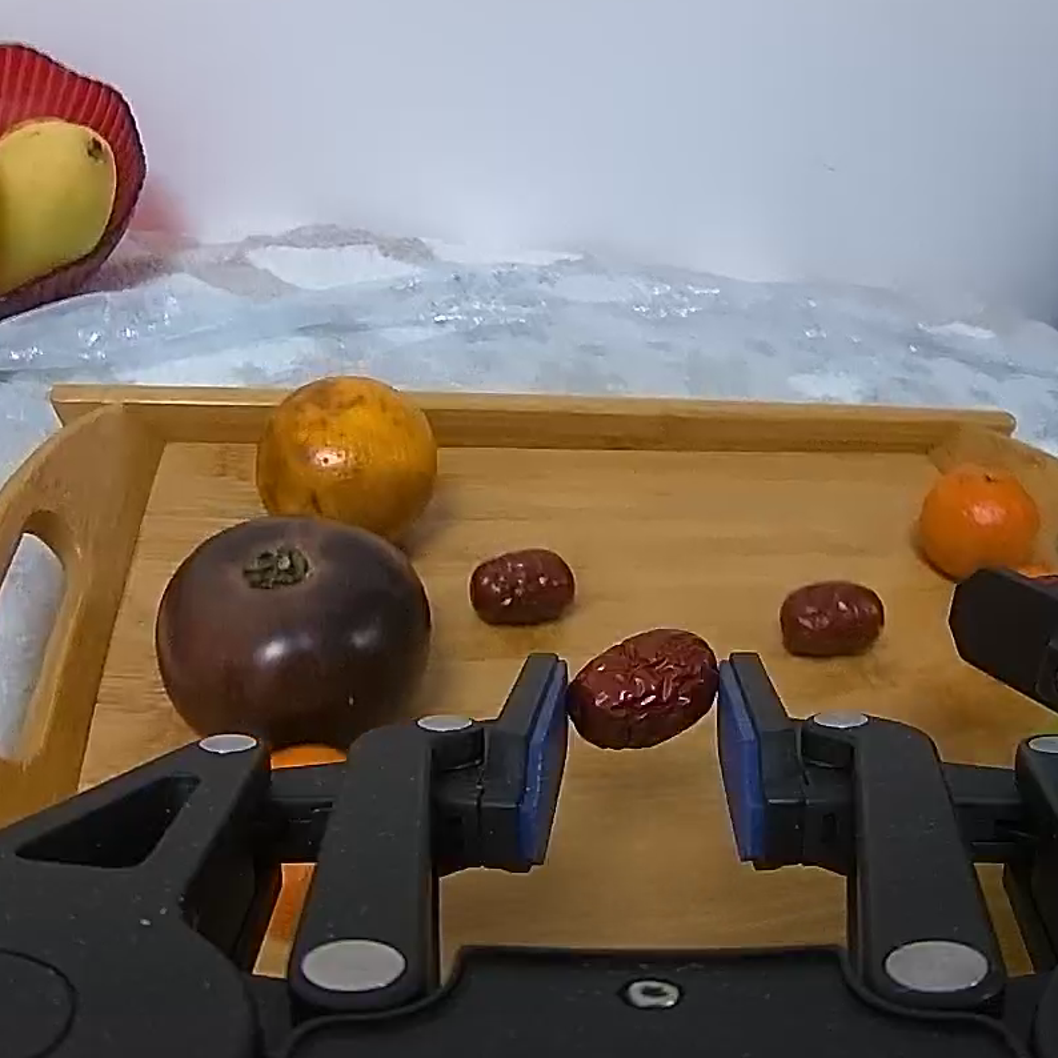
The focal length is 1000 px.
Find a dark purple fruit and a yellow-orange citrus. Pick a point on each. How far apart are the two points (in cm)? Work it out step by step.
Dark purple fruit: pixel (292, 637), depth: about 20.4 cm
Yellow-orange citrus: pixel (345, 457), depth: about 26.9 cm
Offset across the image: about 3.9 cm
Depth offset = 26.9 - 20.4 = 6.5 cm
Total distance = sqrt(offset across the image^2 + depth offset^2) = sqrt(3.9^2 + 6.5^2) = 7.6 cm
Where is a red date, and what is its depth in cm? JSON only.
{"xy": [642, 689], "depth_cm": 15.0}
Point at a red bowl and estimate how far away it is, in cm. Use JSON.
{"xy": [63, 84], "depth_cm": 50.2}
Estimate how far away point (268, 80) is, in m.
0.592
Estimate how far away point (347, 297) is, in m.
0.492
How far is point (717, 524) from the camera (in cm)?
34.3
